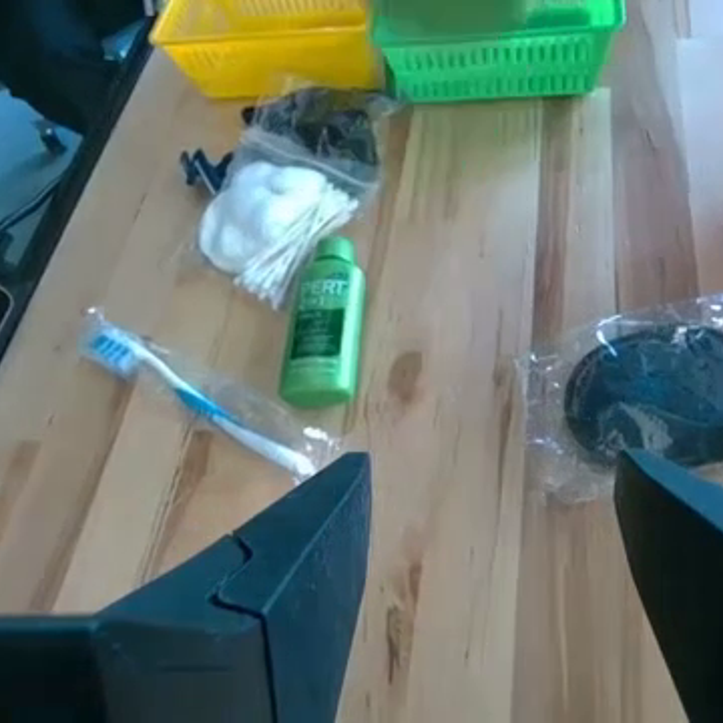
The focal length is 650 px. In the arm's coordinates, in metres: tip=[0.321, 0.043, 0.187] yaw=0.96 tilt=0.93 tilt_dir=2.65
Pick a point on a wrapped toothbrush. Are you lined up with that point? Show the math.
Wrapped toothbrush: pixel (199, 394)
Going straight down, the gripper lands at: (541, 645)
Gap right in the image ≈ -0.170 m
Gap up in the image ≈ 0.125 m
Image right, in the arm's axes = (cos(yaw), sin(yaw)) = (cos(0.96), sin(0.96)) = (0.574, 0.819)
Image up, in the arm's axes = (-sin(yaw), cos(yaw)) = (-0.819, 0.574)
Move = gap right * image right + gap up * image up = -0.170 * (0.574, 0.819) + 0.125 * (-0.819, 0.574) = (-0.200, -0.067) m
Target = tip + move = (0.321, 0.043) + (-0.200, -0.067) = (0.121, -0.024) m
Distance to move = sqrt((-0.200)^2 + (-0.067)^2) = 0.211 m
Lined up (within 0.02 m)? 0.211 >= 0.02, so no
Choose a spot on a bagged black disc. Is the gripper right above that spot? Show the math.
Bagged black disc: pixel (665, 394)
Going straight down, the gripper lands at: (541, 645)
Gap right in the image ≈ 0.066 m
Gap up in the image ≈ 0.106 m
Image right, in the arm's axes = (cos(yaw), sin(yaw)) = (cos(0.96), sin(0.96)) = (0.574, 0.819)
Image up, in the arm's axes = (-sin(yaw), cos(yaw)) = (-0.819, 0.574)
Move = gap right * image right + gap up * image up = 0.066 * (0.574, 0.819) + 0.106 * (-0.819, 0.574) = (-0.049, 0.115) m
Target = tip + move = (0.321, 0.043) + (-0.049, 0.115) = (0.272, 0.158) m
Distance to move = sqrt((-0.049)^2 + 0.115^2) = 0.125 m
Lined up (within 0.02 m)? 0.125 >= 0.02, so no
